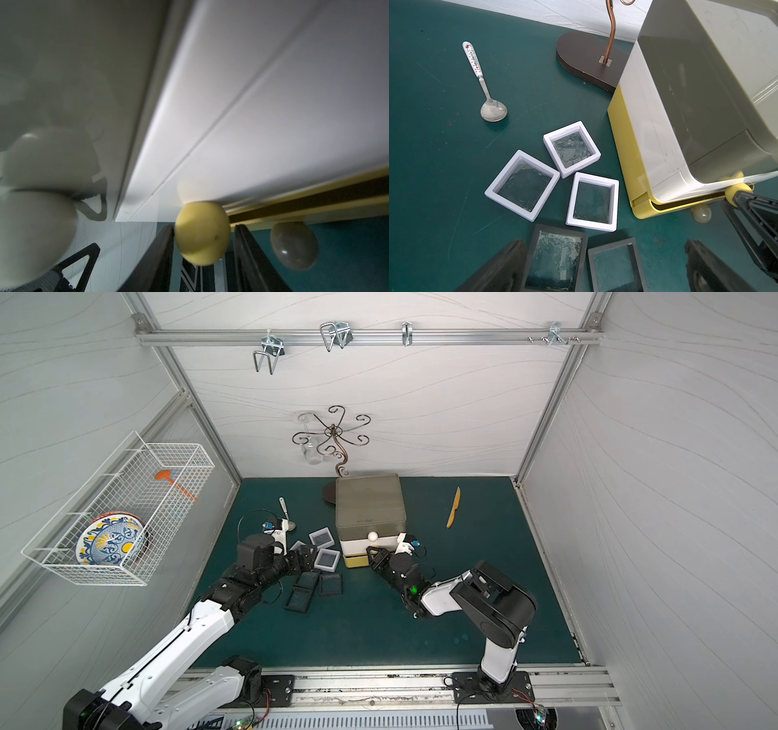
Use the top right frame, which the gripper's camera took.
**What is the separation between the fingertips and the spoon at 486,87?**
0.318m

